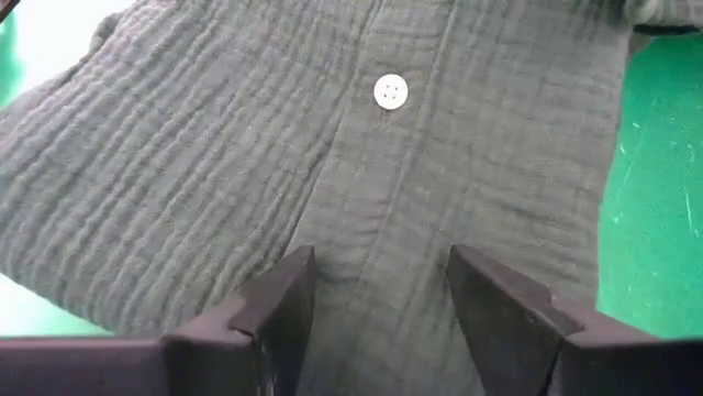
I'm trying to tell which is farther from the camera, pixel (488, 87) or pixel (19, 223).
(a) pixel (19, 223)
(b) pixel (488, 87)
(b) pixel (488, 87)
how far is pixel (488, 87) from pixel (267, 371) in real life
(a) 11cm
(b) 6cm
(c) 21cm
(a) 11cm
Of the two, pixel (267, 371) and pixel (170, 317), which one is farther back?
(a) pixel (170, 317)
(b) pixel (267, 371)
(a) pixel (170, 317)
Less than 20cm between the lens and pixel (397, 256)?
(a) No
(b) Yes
(b) Yes
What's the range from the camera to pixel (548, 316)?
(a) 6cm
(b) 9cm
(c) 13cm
(a) 6cm
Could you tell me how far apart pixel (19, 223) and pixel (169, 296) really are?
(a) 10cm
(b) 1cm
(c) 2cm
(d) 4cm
(d) 4cm
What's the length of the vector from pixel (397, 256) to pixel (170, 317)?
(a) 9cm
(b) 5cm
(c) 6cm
(c) 6cm
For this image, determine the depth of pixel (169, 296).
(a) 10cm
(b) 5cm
(a) 10cm
